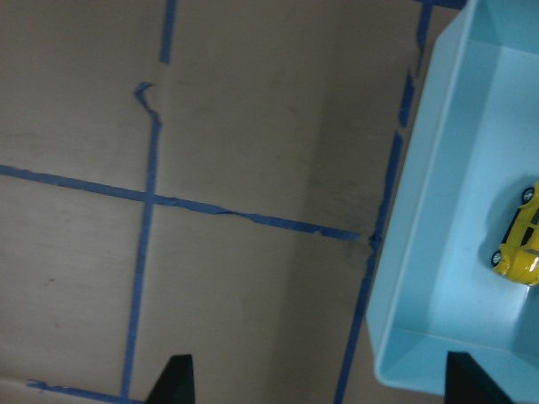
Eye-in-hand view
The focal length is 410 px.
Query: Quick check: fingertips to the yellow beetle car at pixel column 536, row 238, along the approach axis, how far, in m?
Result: The yellow beetle car at pixel column 536, row 238 is 0.224 meters ahead.
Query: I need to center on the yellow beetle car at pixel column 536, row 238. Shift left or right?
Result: Right, that's it.
